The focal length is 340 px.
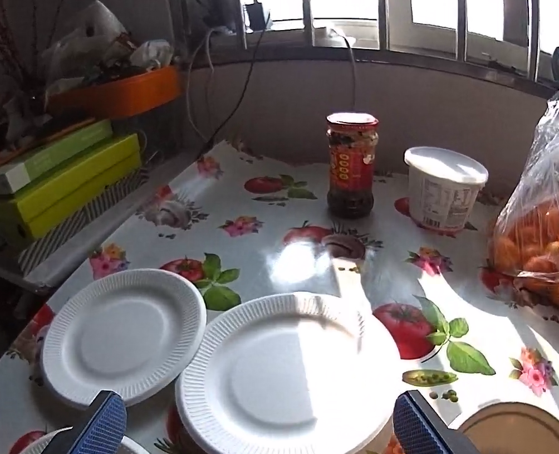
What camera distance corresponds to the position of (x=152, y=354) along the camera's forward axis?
27.5cm

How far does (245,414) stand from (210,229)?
27.9cm

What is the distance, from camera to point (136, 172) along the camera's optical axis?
62.0 cm

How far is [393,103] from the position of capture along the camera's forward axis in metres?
0.576

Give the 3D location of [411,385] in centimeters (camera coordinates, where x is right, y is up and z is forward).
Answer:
(10.9, -12.1, 23.8)

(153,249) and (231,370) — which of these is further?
(153,249)

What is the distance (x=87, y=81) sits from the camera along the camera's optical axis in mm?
581

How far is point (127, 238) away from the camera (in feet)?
1.397

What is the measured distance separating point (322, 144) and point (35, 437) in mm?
640

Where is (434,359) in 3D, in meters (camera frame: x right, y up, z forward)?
(0.137, -0.107, 0.258)

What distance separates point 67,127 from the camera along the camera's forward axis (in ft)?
1.719

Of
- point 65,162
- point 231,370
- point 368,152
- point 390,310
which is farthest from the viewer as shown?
point 65,162

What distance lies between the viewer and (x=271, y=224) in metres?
0.459

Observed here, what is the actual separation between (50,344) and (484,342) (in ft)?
1.392

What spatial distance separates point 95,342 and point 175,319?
0.087m

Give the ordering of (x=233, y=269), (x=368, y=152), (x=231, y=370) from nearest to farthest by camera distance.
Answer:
(x=231, y=370), (x=233, y=269), (x=368, y=152)

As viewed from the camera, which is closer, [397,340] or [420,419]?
[420,419]

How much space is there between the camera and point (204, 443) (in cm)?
19.0

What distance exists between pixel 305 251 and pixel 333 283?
63mm

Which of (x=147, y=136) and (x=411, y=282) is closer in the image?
(x=411, y=282)

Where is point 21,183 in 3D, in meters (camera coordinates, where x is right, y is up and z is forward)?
(-0.392, 0.090, 0.420)

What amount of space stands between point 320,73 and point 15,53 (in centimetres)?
75.6

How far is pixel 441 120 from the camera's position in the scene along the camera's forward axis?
553 mm
